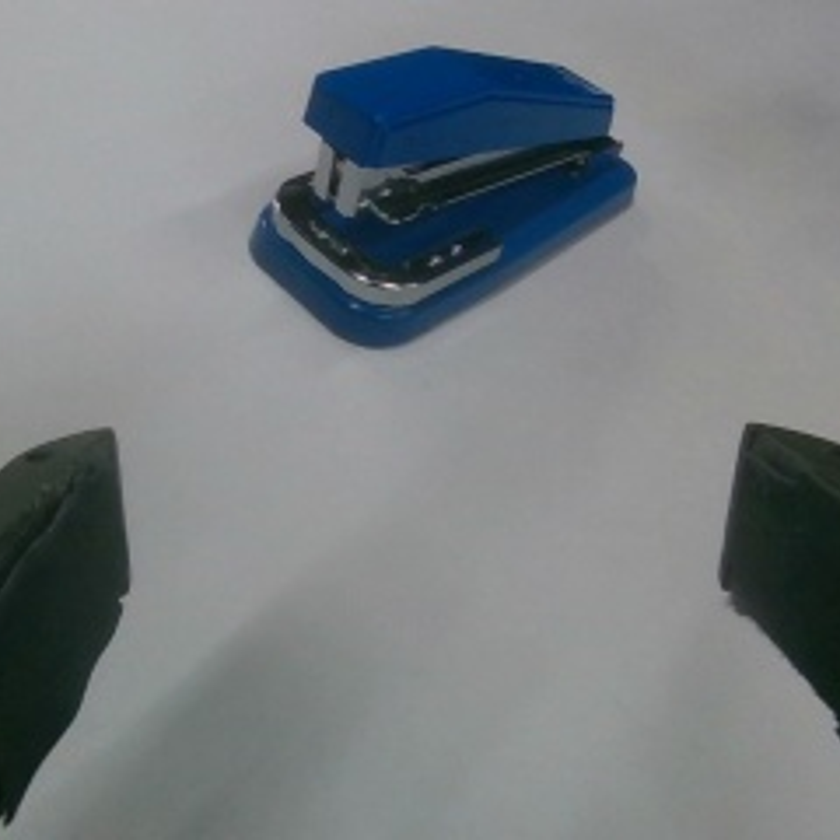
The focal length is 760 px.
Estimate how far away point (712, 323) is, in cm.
22.8
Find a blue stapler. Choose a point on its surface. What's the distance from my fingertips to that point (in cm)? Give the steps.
Where the fingertips would meet: at (415, 470), depth: about 11.4 cm
Blue stapler: at (470, 169), depth: about 21.1 cm
Ahead = object depth - fingertip depth = 21.1 - 11.4 = 9.7 cm
Right of the fingertips: about 2.4 cm
Down from the fingertips: about -7.7 cm
Distance = sqrt(ahead^2 + right^2 + down^2) = sqrt(9.7^2 + 2.4^2 + (-7.7)^2) = 12.6 cm
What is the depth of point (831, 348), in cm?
23.0
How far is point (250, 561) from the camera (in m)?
0.15
